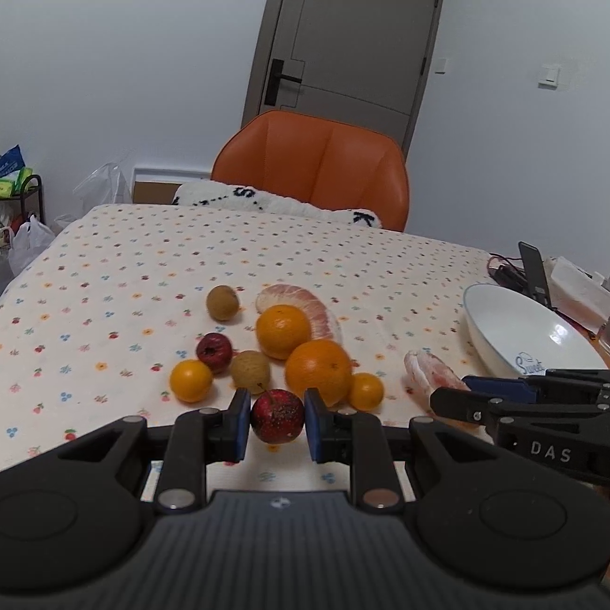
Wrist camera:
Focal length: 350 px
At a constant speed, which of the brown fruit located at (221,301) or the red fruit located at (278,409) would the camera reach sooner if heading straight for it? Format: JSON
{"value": "the red fruit"}
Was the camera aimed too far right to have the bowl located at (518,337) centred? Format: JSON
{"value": "no"}
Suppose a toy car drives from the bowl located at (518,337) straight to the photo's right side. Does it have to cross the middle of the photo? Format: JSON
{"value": "no"}
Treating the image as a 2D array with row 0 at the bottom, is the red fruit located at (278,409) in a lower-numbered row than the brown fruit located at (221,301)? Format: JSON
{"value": "yes"}
